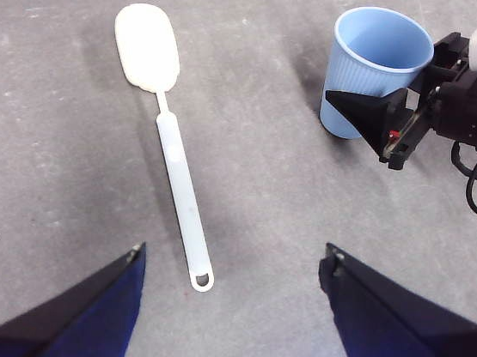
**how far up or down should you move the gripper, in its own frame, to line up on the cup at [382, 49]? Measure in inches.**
up 2.2

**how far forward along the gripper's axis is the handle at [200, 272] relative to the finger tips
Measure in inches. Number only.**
6.2

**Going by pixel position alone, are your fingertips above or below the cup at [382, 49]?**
below

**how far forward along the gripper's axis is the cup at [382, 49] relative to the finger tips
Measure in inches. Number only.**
11.0

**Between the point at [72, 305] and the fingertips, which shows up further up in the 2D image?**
the fingertips

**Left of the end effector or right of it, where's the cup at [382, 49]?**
right

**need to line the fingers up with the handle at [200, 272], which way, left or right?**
left

